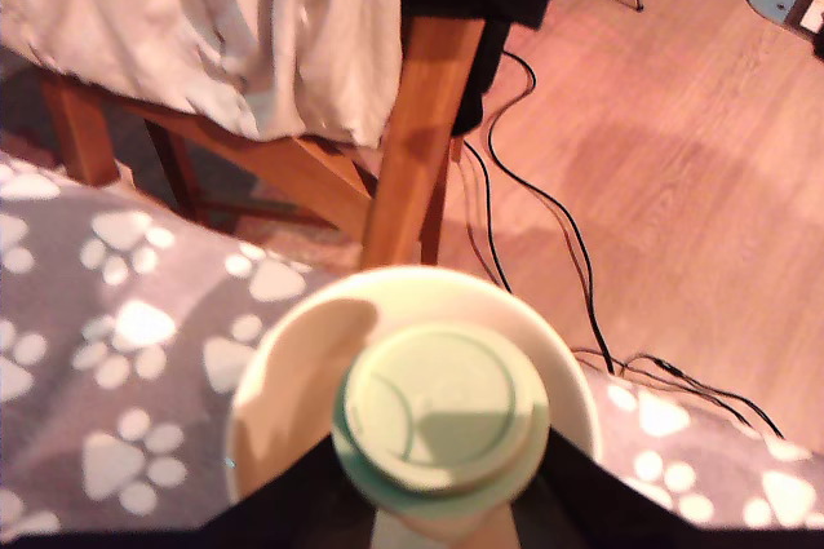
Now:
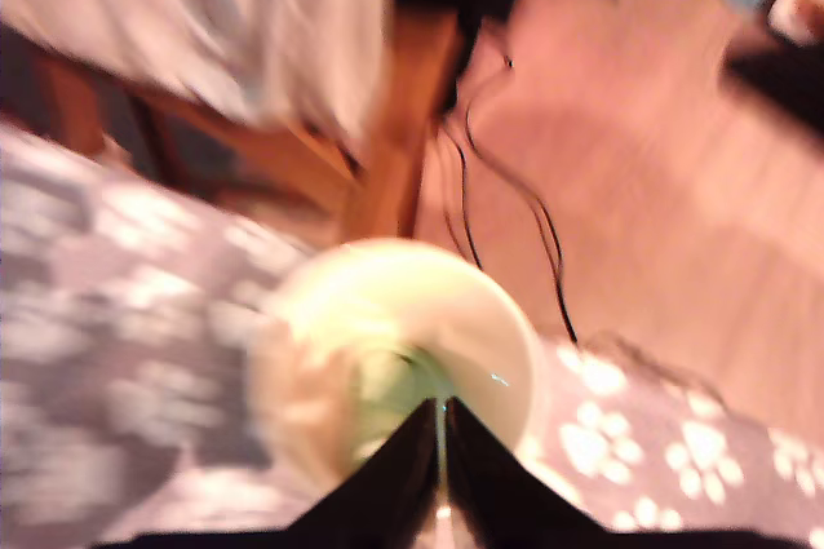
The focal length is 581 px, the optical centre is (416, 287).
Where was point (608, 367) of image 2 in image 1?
[669, 406]
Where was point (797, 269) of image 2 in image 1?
out of view
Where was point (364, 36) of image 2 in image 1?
[378, 42]
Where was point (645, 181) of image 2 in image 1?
[678, 194]
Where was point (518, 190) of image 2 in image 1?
[545, 207]
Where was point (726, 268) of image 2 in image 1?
[769, 282]
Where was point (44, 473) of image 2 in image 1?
out of view
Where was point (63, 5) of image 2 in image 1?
[65, 27]
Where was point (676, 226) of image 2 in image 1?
[713, 240]
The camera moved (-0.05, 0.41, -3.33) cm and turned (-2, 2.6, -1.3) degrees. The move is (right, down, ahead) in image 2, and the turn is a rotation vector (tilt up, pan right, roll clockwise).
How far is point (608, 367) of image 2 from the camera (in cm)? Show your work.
In image 1: (669, 406)
Lens distortion: small
Without the rotation = (669, 406) rotated by (2, -2.6, 1.3) degrees = (634, 388)
Disparity in x = 634 − 608 = 26 px
Pixels from centre = 634 − 416 = 218 px
Depth = (focal length × move right − pixels from centre × move ahead) / disparity = (581 × (-0.05) − 218 × (-3.33)) / 26 = (-29.05 − (-725.94)) / 26 = 696.89 / 26 = 26.8 cm
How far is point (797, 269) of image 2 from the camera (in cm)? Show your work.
In image 1: out of view, so can't triangulate
Depth by eye ≈ 125.3 cm
